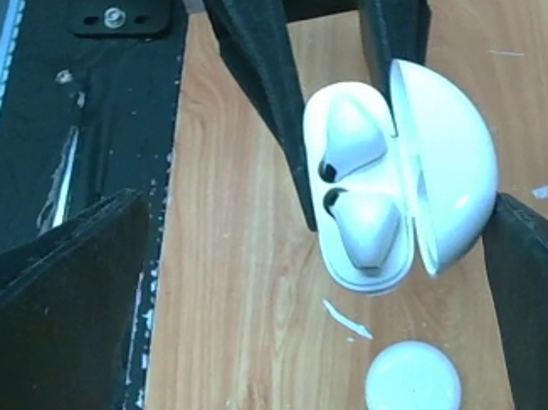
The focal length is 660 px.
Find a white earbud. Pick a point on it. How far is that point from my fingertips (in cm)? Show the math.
Where the fingertips would meet: at (313, 209), depth ≈ 14.9 cm
White earbud: at (355, 136), depth ≈ 14.5 cm
Forward = object depth - fingertip depth = 14.5 - 14.9 = -0.4 cm
Right of the fingertips ≈ 1.0 cm
Down from the fingertips ≈ -1.7 cm
Distance = sqrt(forward^2 + right^2 + down^2) = sqrt((-0.4)^2 + 1.0^2 + (-1.7)^2) = 2.0 cm
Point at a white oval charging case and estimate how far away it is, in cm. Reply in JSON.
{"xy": [437, 177], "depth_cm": 13.0}
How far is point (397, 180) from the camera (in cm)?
14.5
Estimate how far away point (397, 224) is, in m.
0.14
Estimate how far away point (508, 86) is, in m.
0.41
